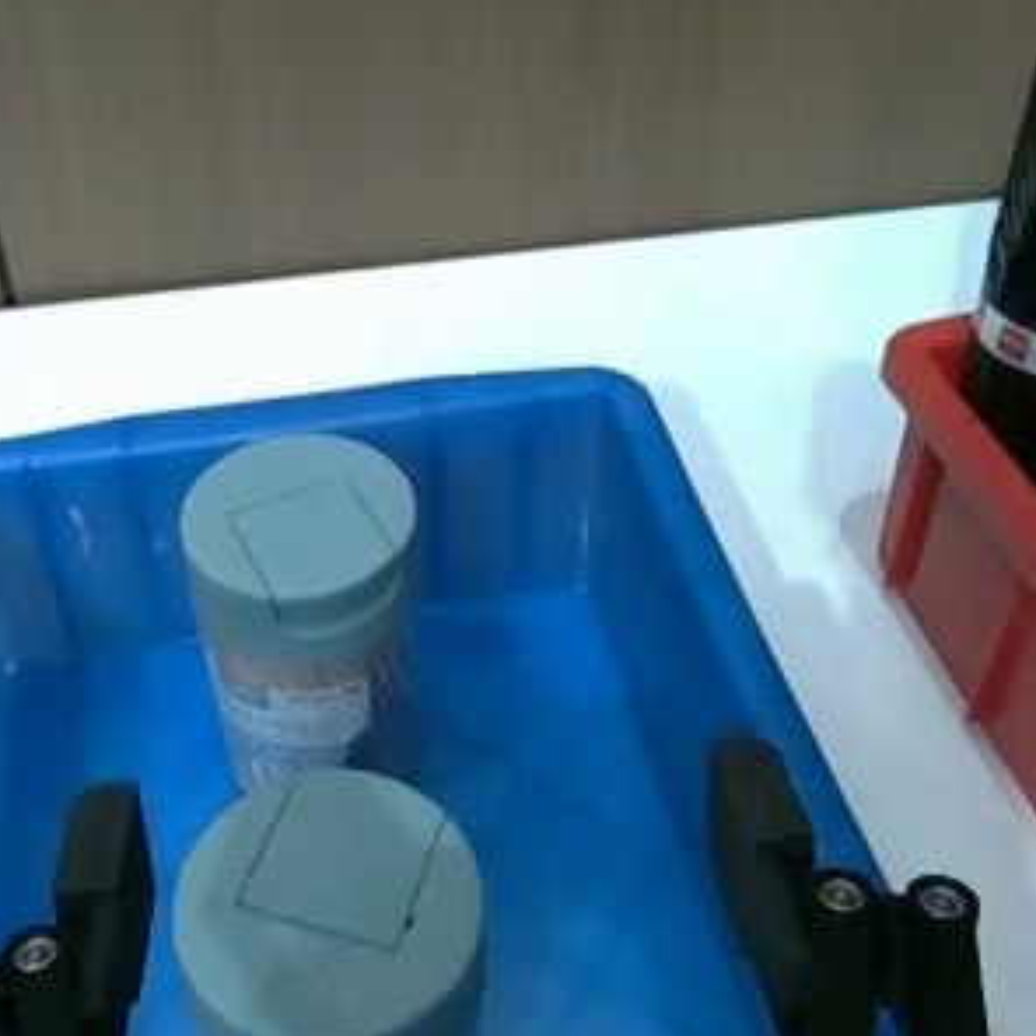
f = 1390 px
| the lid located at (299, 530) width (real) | 47 millimetres. |
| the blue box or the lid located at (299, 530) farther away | The blue box. |
